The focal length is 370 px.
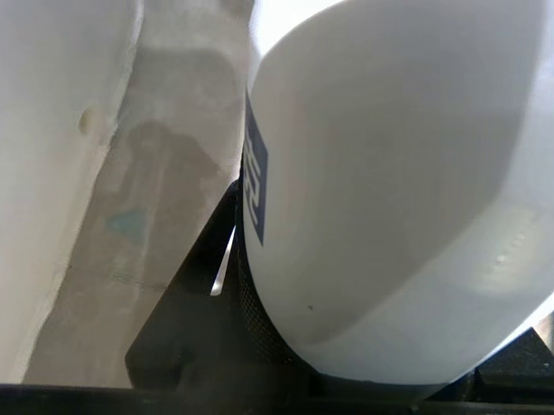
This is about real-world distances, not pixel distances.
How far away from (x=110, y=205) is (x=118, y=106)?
0.249ft

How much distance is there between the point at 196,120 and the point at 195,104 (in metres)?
0.014

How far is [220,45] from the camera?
1.028 ft

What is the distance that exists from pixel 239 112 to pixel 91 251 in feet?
0.495

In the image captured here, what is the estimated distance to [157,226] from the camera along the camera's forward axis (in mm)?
273

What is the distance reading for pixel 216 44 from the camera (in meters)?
0.313

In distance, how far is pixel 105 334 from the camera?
0.252m

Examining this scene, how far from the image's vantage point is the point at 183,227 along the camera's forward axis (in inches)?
10.87

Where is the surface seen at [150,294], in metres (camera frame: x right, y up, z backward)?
(-0.088, -0.061, -0.262)

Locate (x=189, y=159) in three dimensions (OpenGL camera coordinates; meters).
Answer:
(-0.066, 0.036, -0.288)

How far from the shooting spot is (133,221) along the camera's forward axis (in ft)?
0.888

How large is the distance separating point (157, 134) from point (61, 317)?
143mm

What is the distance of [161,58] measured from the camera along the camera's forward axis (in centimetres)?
30.2

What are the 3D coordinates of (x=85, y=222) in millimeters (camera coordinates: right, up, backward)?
(-133, -11, -264)

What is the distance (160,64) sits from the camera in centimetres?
30.0

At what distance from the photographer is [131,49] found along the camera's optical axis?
0.962ft

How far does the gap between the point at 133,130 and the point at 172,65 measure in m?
0.063

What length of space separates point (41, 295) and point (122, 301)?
4.8 cm
